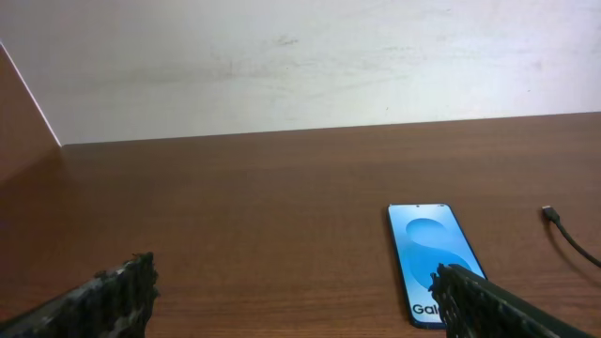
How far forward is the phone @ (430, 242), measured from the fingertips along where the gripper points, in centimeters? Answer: Roughly 18.6 cm.
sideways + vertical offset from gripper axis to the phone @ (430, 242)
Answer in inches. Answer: Shift 5.4 in right and 5.5 in down.
